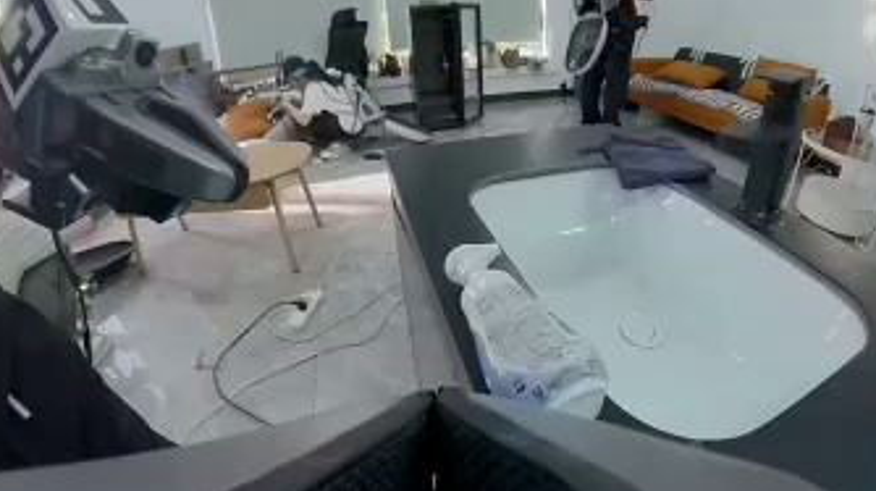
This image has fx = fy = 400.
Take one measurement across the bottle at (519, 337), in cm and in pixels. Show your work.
Real size ≈ 5.8 cm
Opposite edges: (481, 376), (548, 310)
Apparent size = √((548 - 481)² + (376 - 310)²) = 94 px
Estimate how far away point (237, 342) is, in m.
1.257
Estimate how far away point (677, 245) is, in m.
0.494
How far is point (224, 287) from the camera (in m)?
1.531
